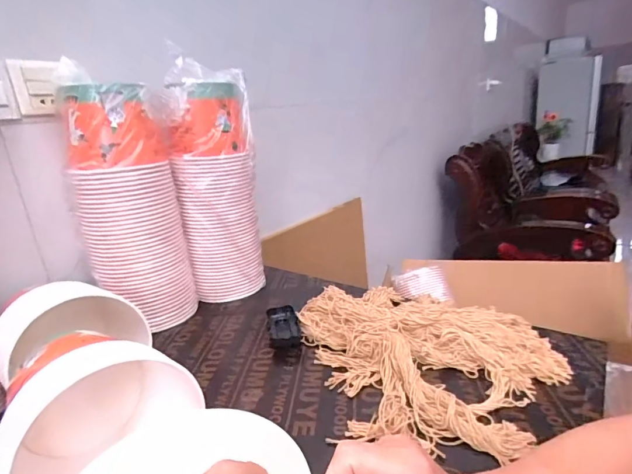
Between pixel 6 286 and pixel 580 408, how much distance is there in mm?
866

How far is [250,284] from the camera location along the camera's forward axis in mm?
845

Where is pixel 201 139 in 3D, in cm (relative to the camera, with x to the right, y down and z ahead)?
(-21.3, -18.2, 71.6)

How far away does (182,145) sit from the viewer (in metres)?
0.715

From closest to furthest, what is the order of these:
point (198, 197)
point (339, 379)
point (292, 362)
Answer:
point (339, 379), point (292, 362), point (198, 197)

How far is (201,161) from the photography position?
725 mm

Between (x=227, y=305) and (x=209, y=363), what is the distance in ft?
0.697

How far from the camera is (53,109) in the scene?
2.207 feet

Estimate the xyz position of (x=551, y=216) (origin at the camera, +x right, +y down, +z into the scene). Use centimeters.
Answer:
(145.2, -12.8, 237.9)

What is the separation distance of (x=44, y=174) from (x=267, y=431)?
658 mm

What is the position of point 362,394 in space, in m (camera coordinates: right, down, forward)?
(0.062, 0.211, 0.516)

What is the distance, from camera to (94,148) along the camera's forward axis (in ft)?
2.033

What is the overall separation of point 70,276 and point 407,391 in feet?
2.101

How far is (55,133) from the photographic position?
0.688m

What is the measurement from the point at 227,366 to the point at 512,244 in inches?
80.36

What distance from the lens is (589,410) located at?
1.494 feet

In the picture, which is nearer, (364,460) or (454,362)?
(364,460)

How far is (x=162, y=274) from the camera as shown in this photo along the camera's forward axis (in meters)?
0.745

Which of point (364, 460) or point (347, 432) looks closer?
point (364, 460)

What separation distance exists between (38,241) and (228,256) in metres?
0.337

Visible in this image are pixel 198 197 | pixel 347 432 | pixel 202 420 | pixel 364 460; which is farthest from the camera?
pixel 198 197

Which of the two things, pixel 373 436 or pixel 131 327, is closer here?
pixel 373 436

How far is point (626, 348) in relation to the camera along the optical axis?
115.8 centimetres
